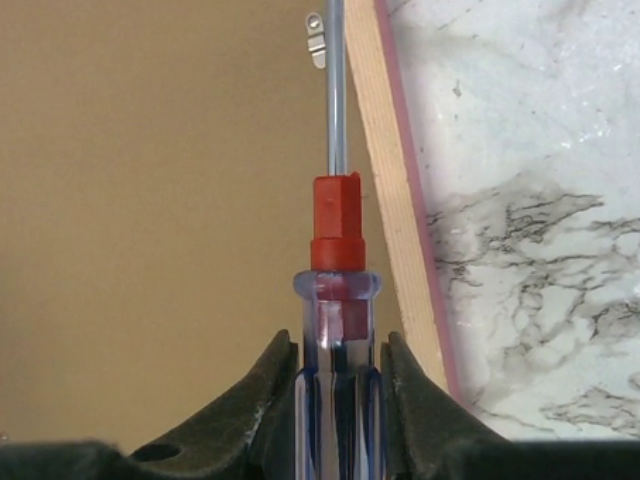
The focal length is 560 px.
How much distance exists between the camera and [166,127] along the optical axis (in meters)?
0.286

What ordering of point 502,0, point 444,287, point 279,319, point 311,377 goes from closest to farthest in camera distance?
point 311,377 → point 502,0 → point 444,287 → point 279,319

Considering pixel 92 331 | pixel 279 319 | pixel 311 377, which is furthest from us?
pixel 92 331

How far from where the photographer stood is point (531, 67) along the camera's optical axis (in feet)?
0.729

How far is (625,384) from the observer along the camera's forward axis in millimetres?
227

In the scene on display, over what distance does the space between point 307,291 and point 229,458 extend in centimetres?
7.0

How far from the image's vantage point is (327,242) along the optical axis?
13.5 cm

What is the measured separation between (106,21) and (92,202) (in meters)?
0.092

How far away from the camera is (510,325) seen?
24.3 centimetres

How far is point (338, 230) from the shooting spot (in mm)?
135

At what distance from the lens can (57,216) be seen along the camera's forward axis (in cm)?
32.4

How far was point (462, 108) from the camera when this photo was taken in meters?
0.236

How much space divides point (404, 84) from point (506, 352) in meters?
0.129

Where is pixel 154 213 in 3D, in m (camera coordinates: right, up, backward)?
(-0.085, 0.013, -0.298)

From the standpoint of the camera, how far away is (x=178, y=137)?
0.284m

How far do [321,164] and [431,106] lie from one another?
5.5cm

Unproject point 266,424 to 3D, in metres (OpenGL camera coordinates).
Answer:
(-0.008, -0.028, -0.085)

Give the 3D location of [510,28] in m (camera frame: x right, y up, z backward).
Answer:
(0.078, 0.086, -0.223)

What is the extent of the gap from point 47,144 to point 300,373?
0.260 metres

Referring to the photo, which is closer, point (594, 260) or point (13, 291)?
point (594, 260)

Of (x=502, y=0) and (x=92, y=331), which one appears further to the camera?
(x=92, y=331)

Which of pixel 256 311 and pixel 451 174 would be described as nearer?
pixel 451 174
